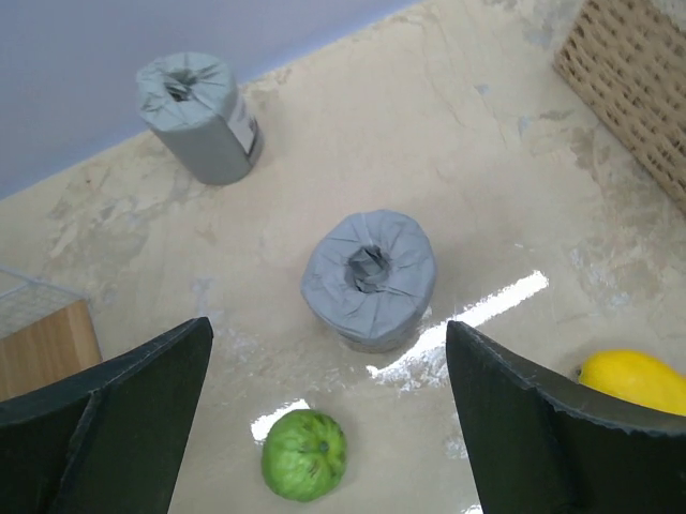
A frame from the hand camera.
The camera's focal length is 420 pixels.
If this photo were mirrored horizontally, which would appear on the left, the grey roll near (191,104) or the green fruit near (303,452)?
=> the green fruit
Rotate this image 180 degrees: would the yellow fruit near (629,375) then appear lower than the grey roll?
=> no
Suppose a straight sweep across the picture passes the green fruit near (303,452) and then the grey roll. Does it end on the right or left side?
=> left
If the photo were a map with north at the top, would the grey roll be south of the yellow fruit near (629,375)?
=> no
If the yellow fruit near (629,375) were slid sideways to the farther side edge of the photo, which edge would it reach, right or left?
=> left
